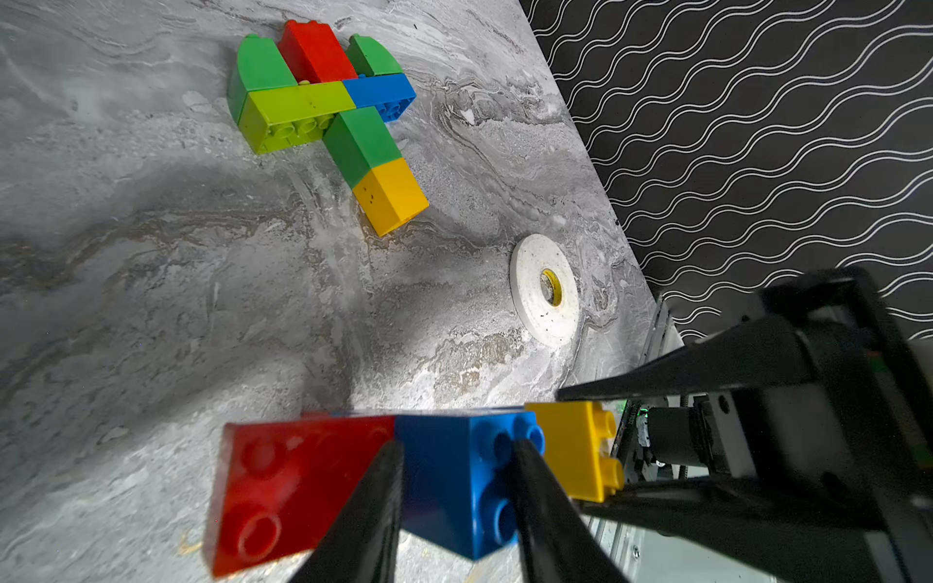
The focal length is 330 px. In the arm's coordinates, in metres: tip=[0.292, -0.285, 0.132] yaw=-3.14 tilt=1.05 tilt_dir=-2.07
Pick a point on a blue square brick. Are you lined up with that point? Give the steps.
Blue square brick: at (454, 484)
Spot straight below the gripper: (459, 460)
Error right in the picture: about -0.008 m
Error up in the picture: about -0.004 m
Picture right, in the arm's axes = (cos(yaw), sin(yaw)) = (cos(-3.14), sin(-3.14)) = (-1.000, -0.002)
Picture up, in the arm's axes = (-sin(yaw), cos(yaw)) = (0.002, -1.000)
Move = error right * picture right + error up * picture up = -0.008 * (-1.000, -0.002) + (-0.004) * (0.002, -1.000) = (0.008, 0.004) m
Goal = tip + move = (0.292, -0.285) + (0.008, 0.004) = (0.300, -0.281) m
Distance to move = sqrt(0.008^2 + 0.004^2) = 0.009 m
Lined up (within 0.02 m)? 0.009 < 0.02, so yes
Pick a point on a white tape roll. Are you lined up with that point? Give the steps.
White tape roll: at (545, 290)
Spot straight below the gripper: (459, 460)
Error right in the picture: about 0.233 m
Error up in the picture: about 0.142 m
Picture right, in the arm's axes = (cos(yaw), sin(yaw)) = (cos(-3.14), sin(-3.14)) = (-1.000, -0.002)
Picture up, in the arm's axes = (-sin(yaw), cos(yaw)) = (0.002, -1.000)
Move = error right * picture right + error up * picture up = 0.233 * (-1.000, -0.002) + 0.142 * (0.002, -1.000) = (-0.233, -0.142) m
Goal = tip + move = (0.292, -0.285) + (-0.233, -0.142) = (0.059, -0.427) m
Distance to move = sqrt((-0.233)^2 + (-0.142)^2) = 0.273 m
Lined up (within 0.02 m)? 0.273 >= 0.02, so no
